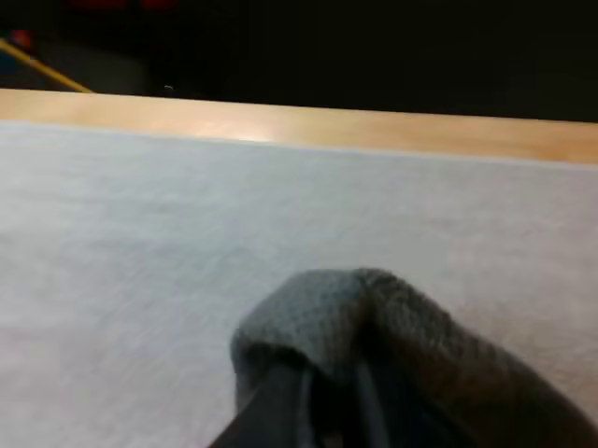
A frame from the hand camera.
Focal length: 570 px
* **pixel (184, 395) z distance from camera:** 44.6 cm
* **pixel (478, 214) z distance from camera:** 47.1 cm
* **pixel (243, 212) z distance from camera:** 52.2 cm
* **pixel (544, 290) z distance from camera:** 42.8 cm
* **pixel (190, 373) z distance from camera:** 45.3 cm
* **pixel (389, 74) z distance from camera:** 57.8 cm
